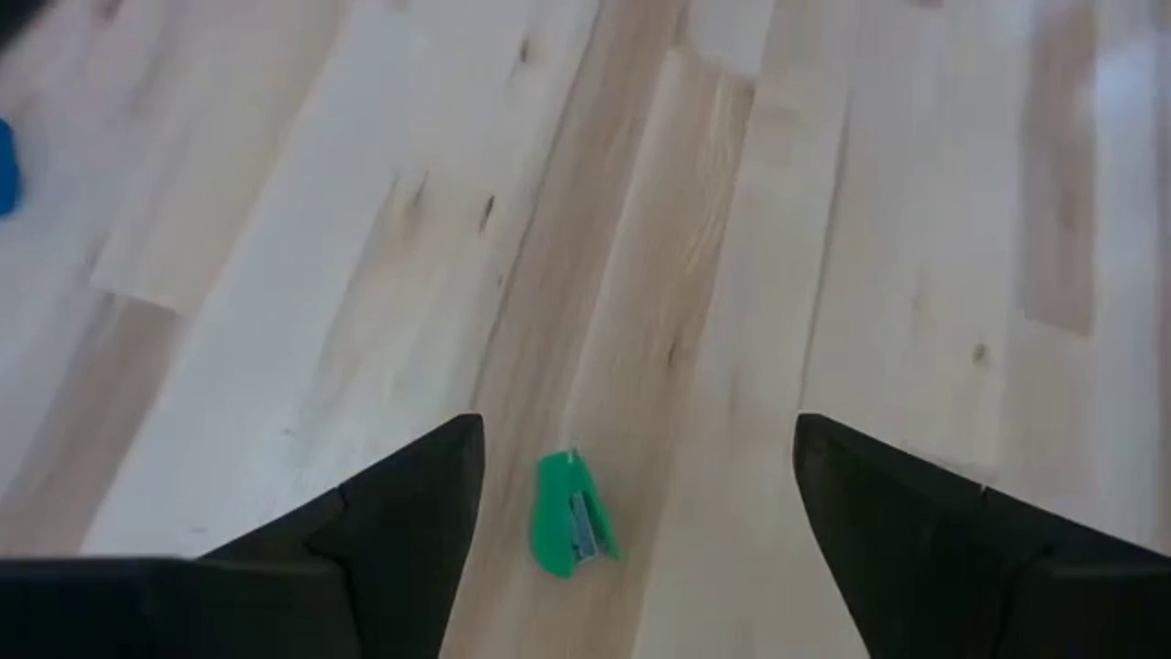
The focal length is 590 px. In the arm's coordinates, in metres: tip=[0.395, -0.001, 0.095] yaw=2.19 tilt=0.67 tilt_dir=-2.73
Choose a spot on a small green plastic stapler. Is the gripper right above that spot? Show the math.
Small green plastic stapler: at (569, 515)
Spot straight below the gripper: (578, 475)
Gap right in the image ≈ -0.002 m
Gap up in the image ≈ -0.013 m
Image right, in the arm's axes = (cos(yaw), sin(yaw)) = (cos(2.19), sin(2.19)) = (-0.580, 0.814)
Image up, in the arm's axes = (-sin(yaw), cos(yaw)) = (-0.814, -0.580)
Move = gap right * image right + gap up * image up = -0.002 * (-0.580, 0.814) + (-0.013) * (-0.814, -0.580) = (0.012, 0.006) m
New position = tip + move = (0.395, -0.001) + (0.012, 0.006) = (0.407, 0.005) m
Distance to move = sqrt(0.012^2 + 0.006^2) = 0.013 m
Lined up (within 0.02 m)? 0.013 < 0.02, so yes
